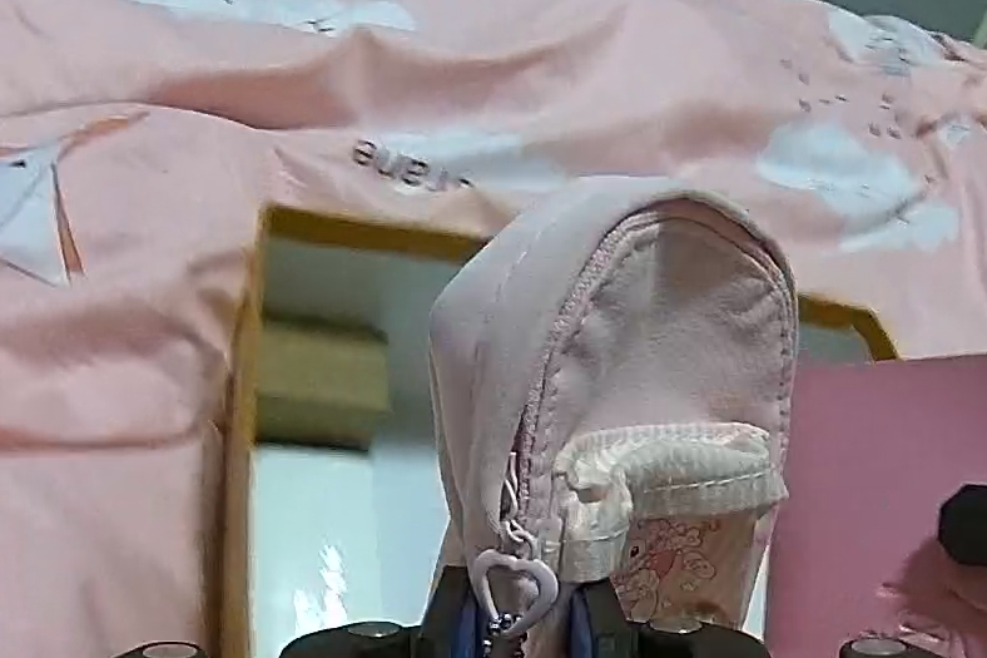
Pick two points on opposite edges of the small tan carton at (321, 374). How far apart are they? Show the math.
Real size ≈ 5.4 cm
Endpoints: (316, 447), (325, 321)
Size in the image = √((325 - 316)² + (447 - 321)²) = 126 px
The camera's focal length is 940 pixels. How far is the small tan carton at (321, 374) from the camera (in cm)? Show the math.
Distance from the camera = focal length × real size / size in the image = 940 × 5.4 / 126 = 40.3 cm
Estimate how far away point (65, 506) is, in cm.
29.4
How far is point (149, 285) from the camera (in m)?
0.38
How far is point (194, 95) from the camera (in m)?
0.50
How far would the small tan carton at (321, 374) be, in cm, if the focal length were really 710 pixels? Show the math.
Distance from the camera = focal length × real size / size in the image = 710 × 5.4 / 126 = 30.4 cm
